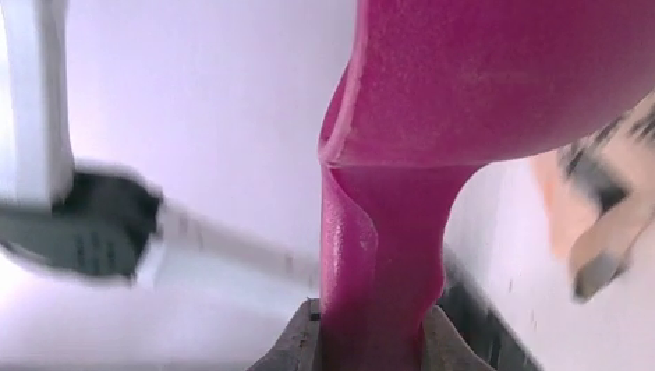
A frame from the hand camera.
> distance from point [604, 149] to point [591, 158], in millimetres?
9 millimetres
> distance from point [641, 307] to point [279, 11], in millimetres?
637 millimetres
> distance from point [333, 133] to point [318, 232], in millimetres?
843 millimetres
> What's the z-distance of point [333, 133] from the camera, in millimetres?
95 millimetres
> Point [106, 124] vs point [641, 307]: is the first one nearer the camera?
no
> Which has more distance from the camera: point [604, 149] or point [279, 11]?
point [279, 11]
